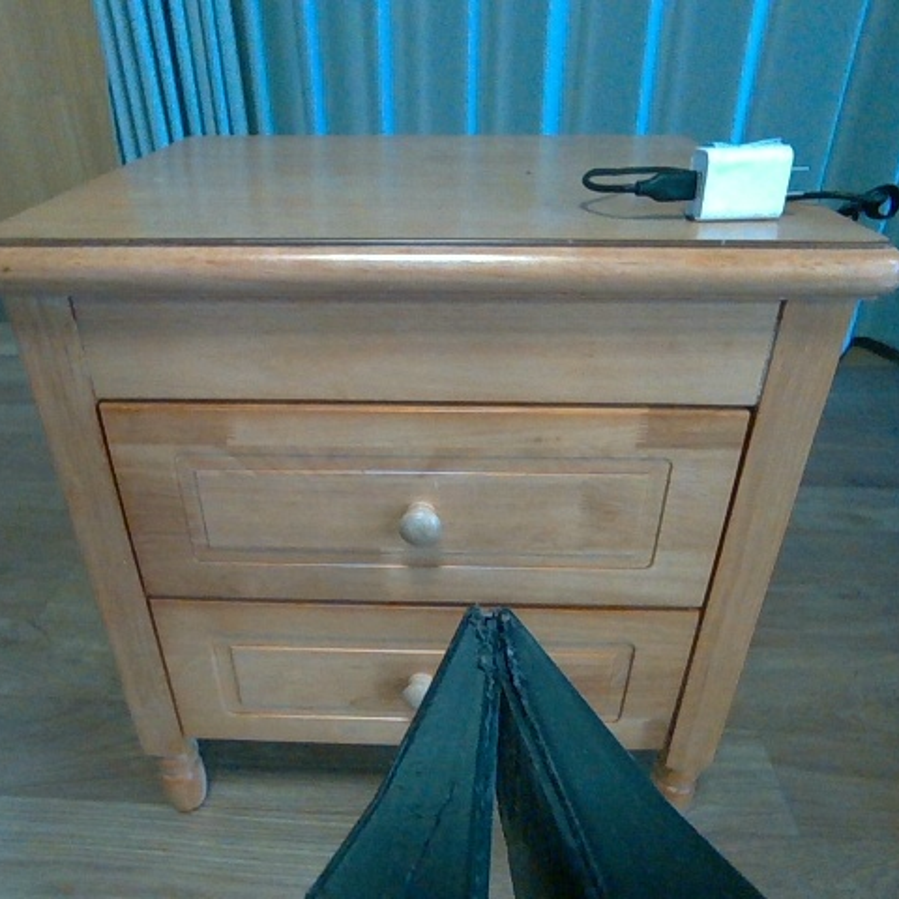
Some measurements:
Q: If each had a box made to fit it snugly and you swapped their boxes, which would rattle around loosely, the white charger or the drawer near (x=360, y=504)?
A: The white charger
Q: Which would leave less of the scene visible when the robot holds it up to its camera, the drawer near (x=360, y=504) or the white charger?
A: The drawer
Q: Sweeping sideways from the photo's centre, which direction gets you to the white charger before you hit the edge, right or left?
A: Right
